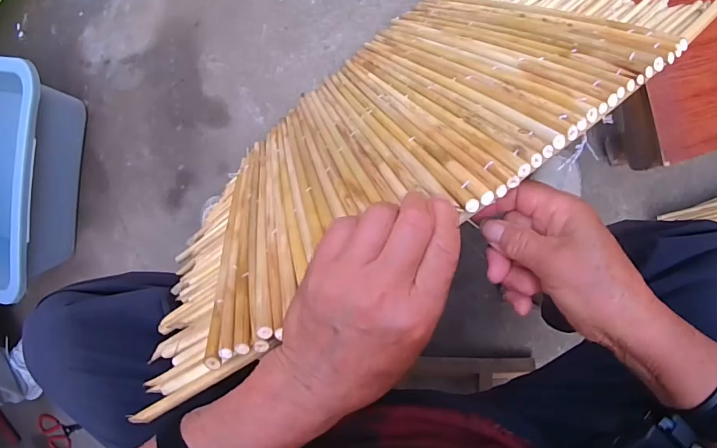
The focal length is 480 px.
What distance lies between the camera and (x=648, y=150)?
50.5cm

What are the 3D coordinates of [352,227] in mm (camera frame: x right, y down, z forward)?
(-3, 2, 252)

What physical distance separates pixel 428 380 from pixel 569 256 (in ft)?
1.76

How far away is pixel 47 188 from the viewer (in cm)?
66.6

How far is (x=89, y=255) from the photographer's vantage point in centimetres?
80.4

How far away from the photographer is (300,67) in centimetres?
71.2

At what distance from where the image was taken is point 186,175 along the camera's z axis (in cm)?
76.1

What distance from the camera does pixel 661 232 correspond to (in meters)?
0.37

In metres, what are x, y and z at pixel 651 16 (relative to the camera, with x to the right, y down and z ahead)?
(0.230, -0.151, 0.295)

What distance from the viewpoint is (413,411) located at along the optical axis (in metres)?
0.36

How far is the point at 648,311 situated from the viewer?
23.3cm

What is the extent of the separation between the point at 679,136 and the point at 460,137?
34.5 centimetres

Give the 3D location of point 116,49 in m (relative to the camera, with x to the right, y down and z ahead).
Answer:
(-0.447, -0.302, 0.751)

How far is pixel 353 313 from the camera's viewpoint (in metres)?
0.23
